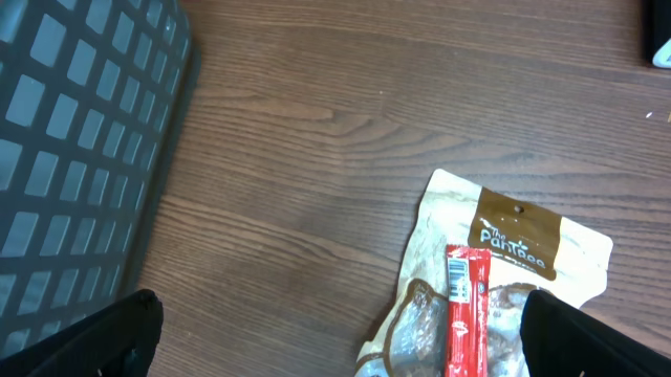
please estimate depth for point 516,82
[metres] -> approx. 0.318m
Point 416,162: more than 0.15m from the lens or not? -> yes
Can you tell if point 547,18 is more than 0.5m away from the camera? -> no
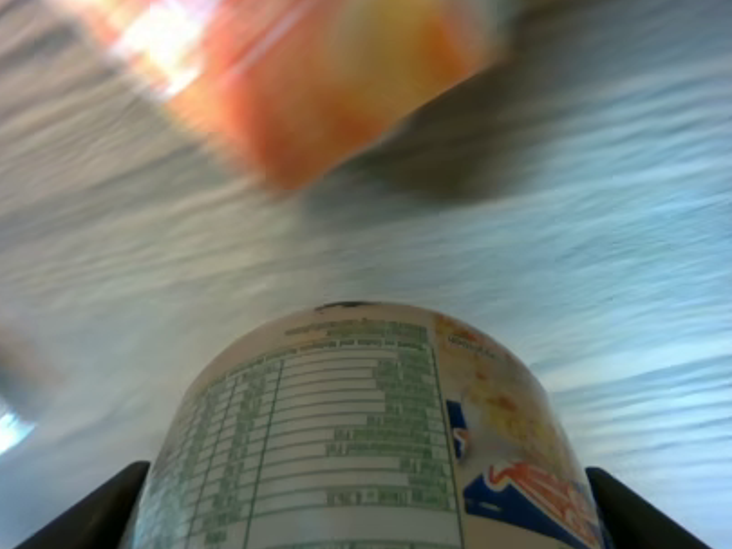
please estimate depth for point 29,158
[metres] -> approx. 0.155m
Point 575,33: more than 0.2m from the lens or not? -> no
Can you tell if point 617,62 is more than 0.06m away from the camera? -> yes
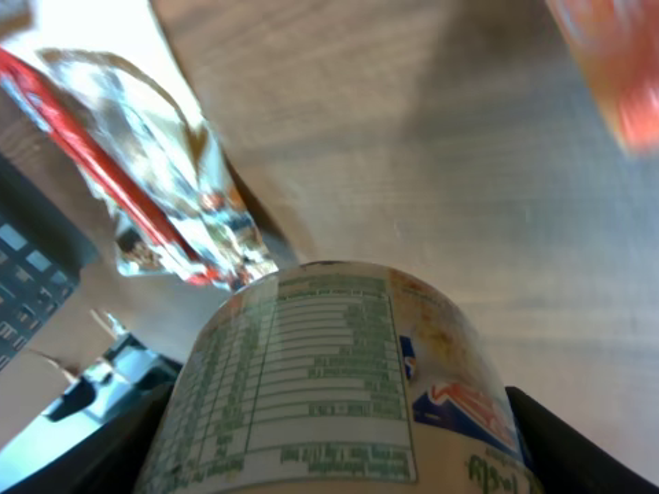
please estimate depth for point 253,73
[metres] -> approx. 0.178m
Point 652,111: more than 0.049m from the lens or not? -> yes
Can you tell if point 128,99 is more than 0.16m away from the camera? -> yes
